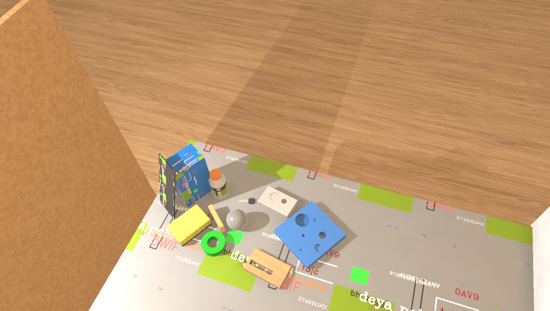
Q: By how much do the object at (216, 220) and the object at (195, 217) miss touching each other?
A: 1.1 centimetres
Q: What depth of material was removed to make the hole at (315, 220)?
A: 0.3 centimetres
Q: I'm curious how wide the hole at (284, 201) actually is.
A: 1.5 centimetres
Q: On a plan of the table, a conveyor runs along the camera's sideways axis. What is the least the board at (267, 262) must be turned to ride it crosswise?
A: 57°
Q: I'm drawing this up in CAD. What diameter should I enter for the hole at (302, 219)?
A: 4.0 centimetres
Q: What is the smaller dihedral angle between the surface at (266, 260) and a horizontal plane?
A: 0°
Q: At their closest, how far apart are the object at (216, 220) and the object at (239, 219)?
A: 1.1 centimetres
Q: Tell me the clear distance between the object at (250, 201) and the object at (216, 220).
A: 7.1 centimetres
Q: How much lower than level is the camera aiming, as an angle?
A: 54°
